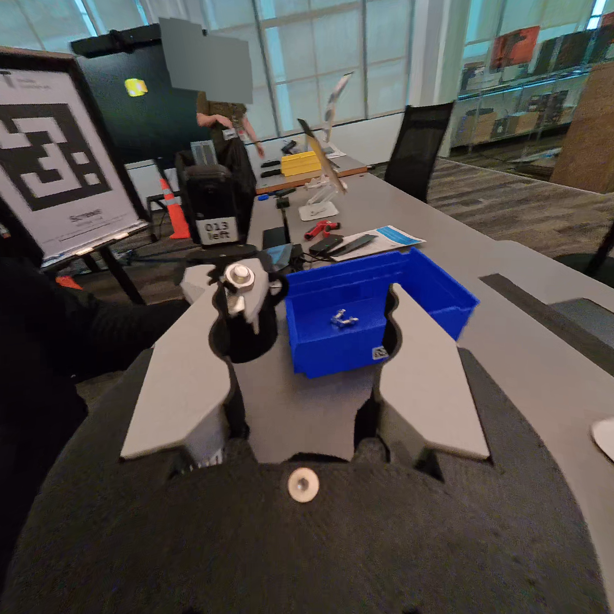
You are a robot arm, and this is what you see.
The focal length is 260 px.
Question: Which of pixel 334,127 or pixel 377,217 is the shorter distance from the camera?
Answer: Pixel 377,217

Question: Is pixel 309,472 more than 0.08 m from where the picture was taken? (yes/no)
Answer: No

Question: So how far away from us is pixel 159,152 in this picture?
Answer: 3.14 m

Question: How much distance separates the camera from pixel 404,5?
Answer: 3.73 m

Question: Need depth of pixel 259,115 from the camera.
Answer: 4.27 m

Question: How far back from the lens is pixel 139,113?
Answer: 2.92 m

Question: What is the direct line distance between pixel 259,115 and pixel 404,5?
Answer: 2.56 m

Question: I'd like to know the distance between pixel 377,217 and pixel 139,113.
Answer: 3.42 m

